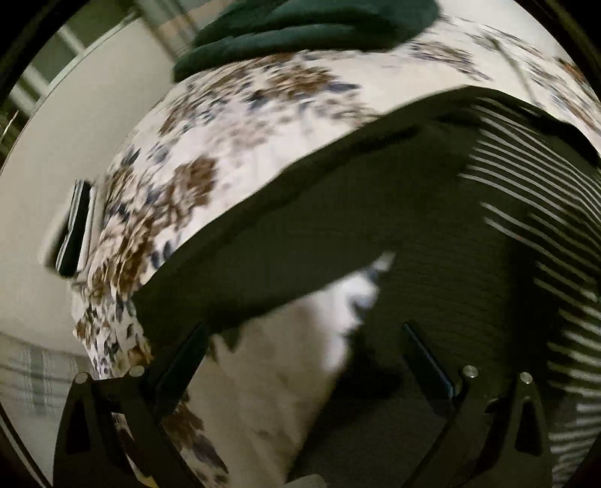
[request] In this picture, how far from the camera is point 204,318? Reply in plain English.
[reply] Seen from the camera, point 204,318 lies at a depth of 21.2 centimetres.
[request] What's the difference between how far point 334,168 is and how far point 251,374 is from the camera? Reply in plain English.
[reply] The camera's distance to point 334,168 is greater than its distance to point 251,374 by 4.6 centimetres.
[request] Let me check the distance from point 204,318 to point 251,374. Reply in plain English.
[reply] The direct distance between point 204,318 and point 251,374 works out to 7.6 centimetres.
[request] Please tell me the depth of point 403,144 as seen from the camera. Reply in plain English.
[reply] Point 403,144 lies at roughly 21.4 centimetres from the camera.
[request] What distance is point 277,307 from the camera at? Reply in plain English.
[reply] The camera is separated from point 277,307 by 19.8 centimetres.
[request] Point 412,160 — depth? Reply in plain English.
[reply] Relative to the camera, point 412,160 sits at a depth of 20.6 centimetres.
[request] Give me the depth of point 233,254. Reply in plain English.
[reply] Point 233,254 sits 22.6 centimetres from the camera.
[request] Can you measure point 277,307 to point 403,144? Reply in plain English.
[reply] The vector from point 277,307 to point 403,144 has a length of 21.3 centimetres.
